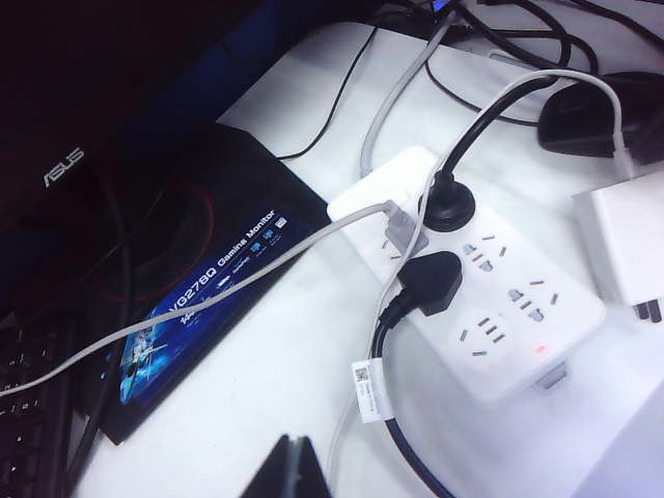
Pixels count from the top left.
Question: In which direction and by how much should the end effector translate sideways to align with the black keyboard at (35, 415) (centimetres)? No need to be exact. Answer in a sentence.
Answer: The lateral move that lines the hand up with the black keyboard at (35, 415) is 21 cm to the left.

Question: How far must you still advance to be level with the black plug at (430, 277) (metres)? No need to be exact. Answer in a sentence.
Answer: The forward offset of the black plug at (430, 277) from the gripper's fingertips along the gripper's axis is 0.18 m.

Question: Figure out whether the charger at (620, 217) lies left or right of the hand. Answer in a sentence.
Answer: The side of the gripper that the charger at (620, 217) is on is the right.

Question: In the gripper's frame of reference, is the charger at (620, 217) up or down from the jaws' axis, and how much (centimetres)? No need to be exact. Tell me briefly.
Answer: Move the gripper 3 cm down.

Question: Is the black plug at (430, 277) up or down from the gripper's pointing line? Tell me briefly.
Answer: Go down.

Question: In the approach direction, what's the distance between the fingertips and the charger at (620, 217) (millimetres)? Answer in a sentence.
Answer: Measured along the approach axis, the fingertips are short of the charger at (620, 217) by 181 mm.

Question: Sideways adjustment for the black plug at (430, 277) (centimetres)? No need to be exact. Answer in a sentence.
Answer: The horizontal offset in the image from the tool tip to the black plug at (430, 277) is 6 cm to the right.

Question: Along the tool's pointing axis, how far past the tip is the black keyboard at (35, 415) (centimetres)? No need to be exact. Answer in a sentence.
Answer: The gripper's remaining advance to be level with the black keyboard at (35, 415) is 17 cm.

